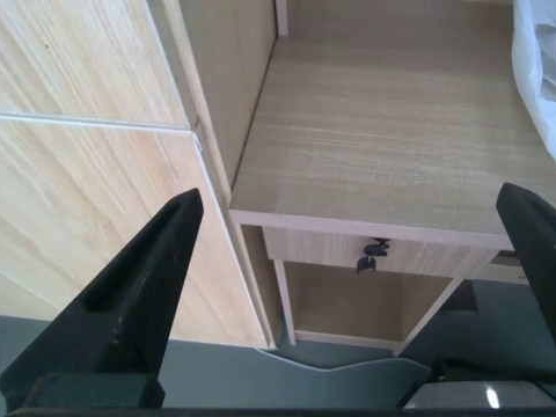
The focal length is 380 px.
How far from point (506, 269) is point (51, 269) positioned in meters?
0.70

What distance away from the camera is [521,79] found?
41.7cm

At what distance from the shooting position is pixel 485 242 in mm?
388

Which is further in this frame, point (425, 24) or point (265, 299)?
point (265, 299)

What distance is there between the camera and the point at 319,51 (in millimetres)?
565

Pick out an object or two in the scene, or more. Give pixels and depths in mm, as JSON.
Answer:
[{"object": "small lock", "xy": [368, 261], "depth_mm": 450}]

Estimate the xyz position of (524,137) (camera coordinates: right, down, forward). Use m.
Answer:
(0.311, -0.090, 0.454)

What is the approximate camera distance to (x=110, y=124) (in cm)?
33.8

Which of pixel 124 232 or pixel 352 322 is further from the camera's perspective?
pixel 352 322

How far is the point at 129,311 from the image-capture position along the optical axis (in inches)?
3.30

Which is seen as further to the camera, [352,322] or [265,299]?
[352,322]

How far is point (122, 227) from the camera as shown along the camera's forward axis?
1.618ft

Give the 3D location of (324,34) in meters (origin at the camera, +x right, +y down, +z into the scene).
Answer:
(0.074, -0.271, 0.590)

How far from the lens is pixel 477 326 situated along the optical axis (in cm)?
100.5

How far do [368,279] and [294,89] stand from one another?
619 millimetres

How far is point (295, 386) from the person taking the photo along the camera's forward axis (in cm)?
96.3

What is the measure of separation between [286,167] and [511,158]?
27.2 centimetres

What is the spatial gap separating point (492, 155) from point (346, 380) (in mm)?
731
